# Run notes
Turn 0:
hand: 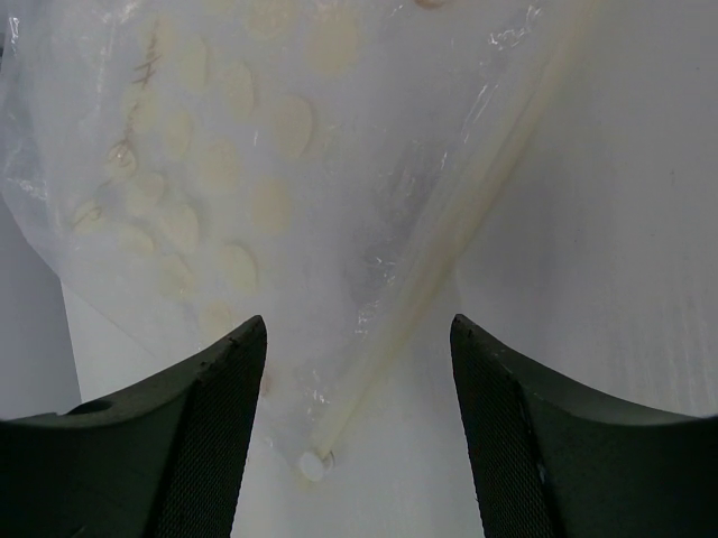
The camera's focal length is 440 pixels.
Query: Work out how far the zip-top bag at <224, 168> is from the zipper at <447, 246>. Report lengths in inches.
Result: The distance separating the zip-top bag at <224, 168> and the zipper at <447, 246> is roughly 5.0 inches.
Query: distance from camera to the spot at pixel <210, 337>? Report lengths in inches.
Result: The camera sees the spot at pixel <210, 337> at a depth of 9.9 inches.
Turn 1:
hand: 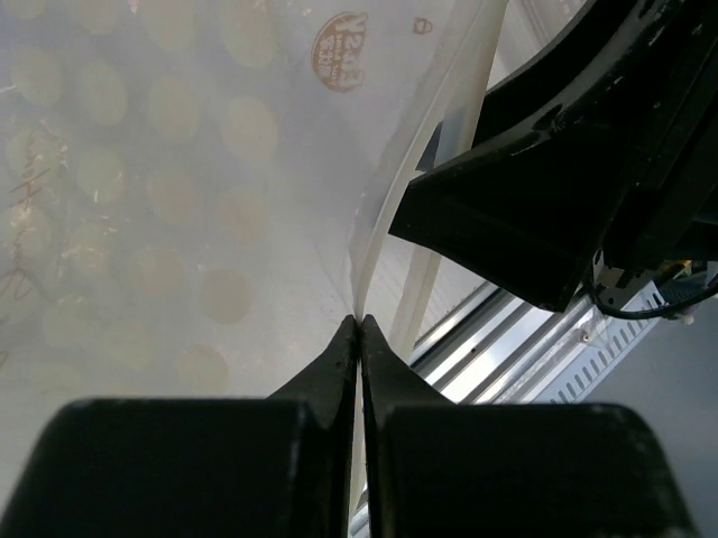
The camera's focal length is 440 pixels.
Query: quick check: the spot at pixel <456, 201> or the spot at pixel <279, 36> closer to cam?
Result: Looking at the spot at pixel <456, 201> and the spot at pixel <279, 36>, the camera sits closer to the spot at pixel <456, 201>.
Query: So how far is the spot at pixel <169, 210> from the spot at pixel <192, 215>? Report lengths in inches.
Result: As the crow flies, the spot at pixel <169, 210> to the spot at pixel <192, 215> is 0.6 inches.
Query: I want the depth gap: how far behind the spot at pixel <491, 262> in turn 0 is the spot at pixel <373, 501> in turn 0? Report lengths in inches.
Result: Measured from the camera, the spot at pixel <373, 501> in turn 0 sits behind the spot at pixel <491, 262> in turn 0 by 1.7 inches.
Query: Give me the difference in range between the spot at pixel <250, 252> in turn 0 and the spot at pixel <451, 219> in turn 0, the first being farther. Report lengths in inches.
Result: The spot at pixel <250, 252> in turn 0 is more remote from the camera than the spot at pixel <451, 219> in turn 0 by 2.4 inches.
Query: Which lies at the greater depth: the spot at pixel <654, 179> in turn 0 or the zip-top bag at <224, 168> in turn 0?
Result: Ranking the spot at pixel <654, 179> in turn 0 and the zip-top bag at <224, 168> in turn 0 by depth, the farther comes out as the zip-top bag at <224, 168> in turn 0.
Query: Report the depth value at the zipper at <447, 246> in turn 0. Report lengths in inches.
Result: Measured from the camera, the zipper at <447, 246> in turn 0 is 6.4 inches away.
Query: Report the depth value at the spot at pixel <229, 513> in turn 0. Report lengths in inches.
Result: The range from the camera to the spot at pixel <229, 513> in turn 0 is 4.3 inches.
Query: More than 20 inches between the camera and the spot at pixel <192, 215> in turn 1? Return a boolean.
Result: False
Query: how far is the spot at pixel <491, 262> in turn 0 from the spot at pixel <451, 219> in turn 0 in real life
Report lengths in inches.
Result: distance from the spot at pixel <451, 219> in turn 0 to the spot at pixel <491, 262> in turn 0 is roughly 0.8 inches
